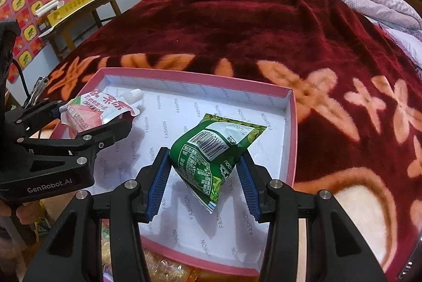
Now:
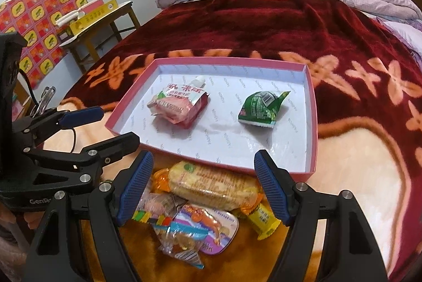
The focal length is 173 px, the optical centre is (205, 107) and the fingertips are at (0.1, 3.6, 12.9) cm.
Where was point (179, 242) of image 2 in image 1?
out of view
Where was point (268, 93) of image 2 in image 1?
[217, 137]
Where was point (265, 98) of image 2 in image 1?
[209, 148]
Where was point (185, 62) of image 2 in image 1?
[131, 73]
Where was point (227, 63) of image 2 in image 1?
[179, 79]
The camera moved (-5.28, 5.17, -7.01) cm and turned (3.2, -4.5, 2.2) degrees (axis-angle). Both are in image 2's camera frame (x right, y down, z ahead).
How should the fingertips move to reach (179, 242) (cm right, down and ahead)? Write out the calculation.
In image 1: out of view, so can't triangulate
Estimated depth ≈ 10.8 cm
Right of the camera ≈ -2.1 cm
Down from the camera ≈ 11.1 cm
From the fingertips = (right, down, depth) − fingertips = (-2.1, 11.1, 10.8) − (0.1, 3.6, 12.9) = (-2.2, 7.5, -2.1) cm
If I closed now, would that point be between the fingertips? no
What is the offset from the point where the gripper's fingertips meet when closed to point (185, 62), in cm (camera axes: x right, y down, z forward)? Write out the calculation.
In image 1: (131, 73)
Lens distortion: too large to triangulate
Estimated depth ≈ 31.0 cm
Right of the camera ≈ -3.7 cm
Down from the camera ≈ -8.3 cm
From the fingertips = (right, down, depth) − fingertips = (-3.7, -8.3, 31.0) − (0.1, 3.6, 12.9) = (-3.8, -11.9, 18.1) cm
If I closed now, would that point be between the fingertips? no
